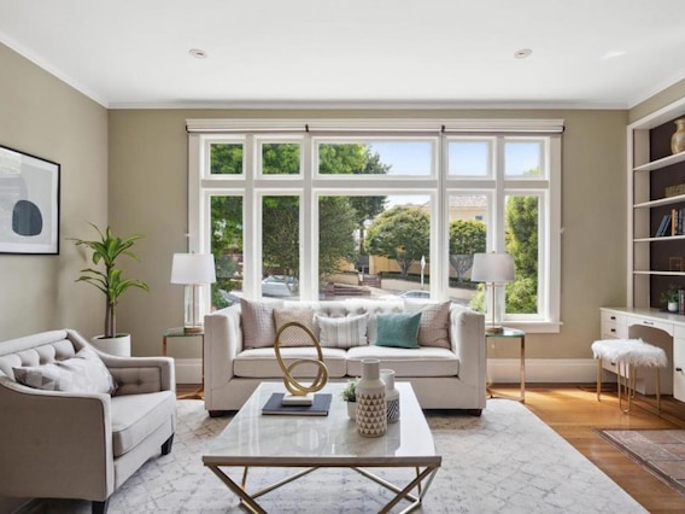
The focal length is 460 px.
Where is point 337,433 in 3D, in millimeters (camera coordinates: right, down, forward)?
(-23, 792, 2080)

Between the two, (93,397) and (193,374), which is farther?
(193,374)

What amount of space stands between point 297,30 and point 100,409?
2.56 meters

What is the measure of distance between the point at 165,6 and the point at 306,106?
1876 millimetres

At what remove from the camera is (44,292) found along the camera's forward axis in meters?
3.70

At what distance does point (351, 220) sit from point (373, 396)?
2852mm

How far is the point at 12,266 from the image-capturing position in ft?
11.0

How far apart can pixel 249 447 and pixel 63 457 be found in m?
0.90

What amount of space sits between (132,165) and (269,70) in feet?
5.99

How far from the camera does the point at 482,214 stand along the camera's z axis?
4684mm

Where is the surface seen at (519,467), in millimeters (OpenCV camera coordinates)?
(1043, 1240, 2696)

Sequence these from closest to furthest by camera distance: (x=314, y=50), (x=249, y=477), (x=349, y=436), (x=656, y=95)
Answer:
(x=349, y=436), (x=249, y=477), (x=314, y=50), (x=656, y=95)

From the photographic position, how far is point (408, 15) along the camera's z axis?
2918 millimetres

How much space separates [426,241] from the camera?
185 inches

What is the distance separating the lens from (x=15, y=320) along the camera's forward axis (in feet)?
11.1

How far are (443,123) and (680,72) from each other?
199 cm

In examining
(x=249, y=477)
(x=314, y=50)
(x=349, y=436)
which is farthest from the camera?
(x=314, y=50)

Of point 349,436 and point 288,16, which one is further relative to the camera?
point 288,16

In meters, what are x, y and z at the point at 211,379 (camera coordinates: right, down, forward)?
(-1.00, 0.94, 3.58)

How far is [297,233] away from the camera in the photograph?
4739 mm

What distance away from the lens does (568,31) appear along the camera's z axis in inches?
122

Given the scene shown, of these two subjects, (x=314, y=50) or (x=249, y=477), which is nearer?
(x=249, y=477)

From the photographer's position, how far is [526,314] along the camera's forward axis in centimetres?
466
